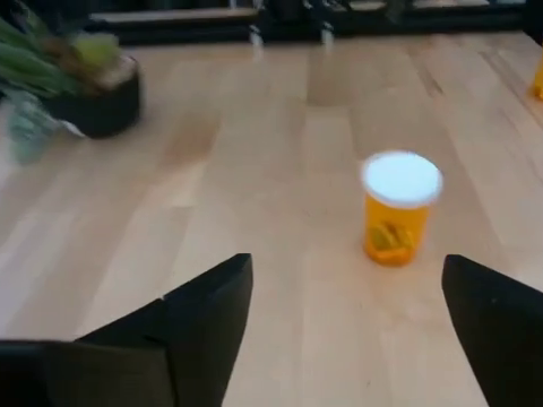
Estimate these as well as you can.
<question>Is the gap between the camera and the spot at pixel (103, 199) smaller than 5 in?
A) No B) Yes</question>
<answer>A</answer>
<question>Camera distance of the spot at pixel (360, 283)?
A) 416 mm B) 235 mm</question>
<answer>B</answer>
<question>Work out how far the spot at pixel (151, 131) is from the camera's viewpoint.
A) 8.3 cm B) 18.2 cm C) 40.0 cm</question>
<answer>C</answer>
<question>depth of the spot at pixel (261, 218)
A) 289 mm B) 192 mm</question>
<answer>A</answer>
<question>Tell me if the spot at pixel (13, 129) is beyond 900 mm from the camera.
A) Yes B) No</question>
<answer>B</answer>
